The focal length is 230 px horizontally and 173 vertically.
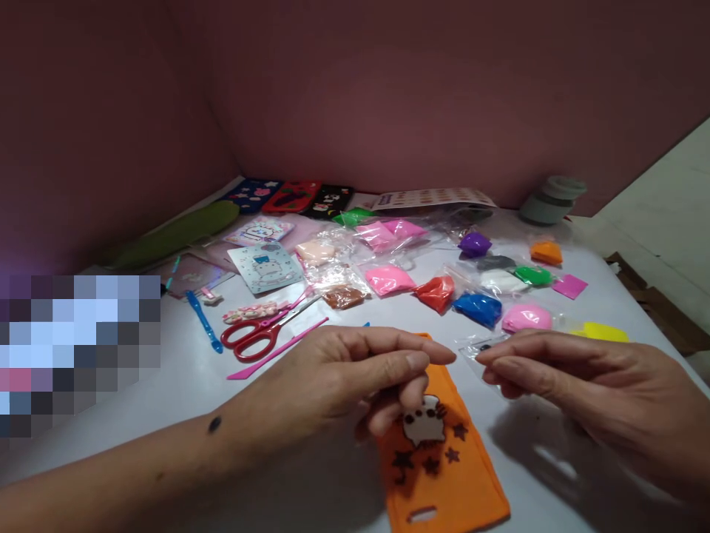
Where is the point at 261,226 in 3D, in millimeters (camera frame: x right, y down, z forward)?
(-137, -80, 374)

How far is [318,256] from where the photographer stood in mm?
331

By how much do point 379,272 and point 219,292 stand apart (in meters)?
0.189

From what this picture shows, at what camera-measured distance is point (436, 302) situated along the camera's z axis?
0.860 ft

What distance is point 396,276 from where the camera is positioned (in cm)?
30.4

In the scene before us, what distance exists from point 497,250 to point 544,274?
0.270 feet

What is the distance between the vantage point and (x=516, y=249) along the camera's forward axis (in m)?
0.355

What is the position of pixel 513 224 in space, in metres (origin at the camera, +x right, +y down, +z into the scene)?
(0.304, -0.108, 0.413)

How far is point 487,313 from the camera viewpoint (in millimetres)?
249

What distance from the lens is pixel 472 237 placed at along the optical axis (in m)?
0.339

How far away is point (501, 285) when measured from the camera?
10.96 inches

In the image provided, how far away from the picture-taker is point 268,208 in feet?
1.410

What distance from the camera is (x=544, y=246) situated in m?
0.332

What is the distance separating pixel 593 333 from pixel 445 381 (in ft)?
0.623

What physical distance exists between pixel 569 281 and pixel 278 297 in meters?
0.398

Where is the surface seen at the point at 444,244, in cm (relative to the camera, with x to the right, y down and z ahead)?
(14.7, -4.7, 36.8)

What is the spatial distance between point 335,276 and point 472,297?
6.77 inches
